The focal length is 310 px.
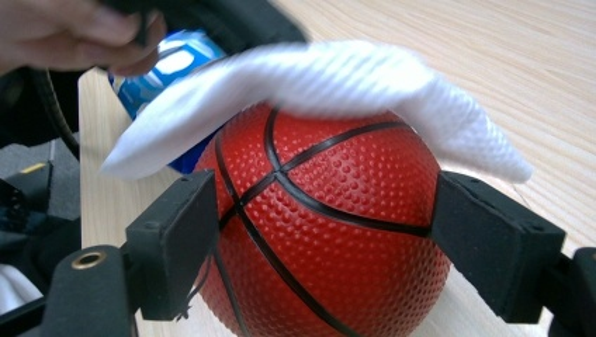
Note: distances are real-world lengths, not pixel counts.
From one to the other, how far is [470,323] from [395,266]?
117 millimetres

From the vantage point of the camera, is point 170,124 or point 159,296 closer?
point 159,296

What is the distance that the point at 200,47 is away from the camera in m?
0.256

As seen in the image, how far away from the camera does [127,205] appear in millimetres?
261

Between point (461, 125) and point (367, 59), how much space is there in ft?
0.162

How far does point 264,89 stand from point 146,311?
0.080 m

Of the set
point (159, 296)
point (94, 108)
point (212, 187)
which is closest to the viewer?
point (159, 296)

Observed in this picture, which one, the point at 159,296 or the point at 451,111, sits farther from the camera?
the point at 451,111

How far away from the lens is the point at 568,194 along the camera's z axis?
20.3 centimetres

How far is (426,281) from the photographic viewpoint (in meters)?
0.097

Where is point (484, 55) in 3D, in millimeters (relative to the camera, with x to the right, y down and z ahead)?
(192, -116, 312)

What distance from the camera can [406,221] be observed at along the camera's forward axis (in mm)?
89

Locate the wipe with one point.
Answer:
(316, 77)

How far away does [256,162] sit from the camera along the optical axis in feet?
0.300

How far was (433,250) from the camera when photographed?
9.6cm

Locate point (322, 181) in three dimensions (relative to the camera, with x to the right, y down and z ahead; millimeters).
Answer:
(7, 4, 86)

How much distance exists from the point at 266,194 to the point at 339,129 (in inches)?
1.16

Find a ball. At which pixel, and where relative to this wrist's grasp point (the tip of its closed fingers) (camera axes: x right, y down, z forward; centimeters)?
[326, 205], offset (-0.1, 0.4, -2.8)

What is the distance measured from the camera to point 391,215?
3.44 inches
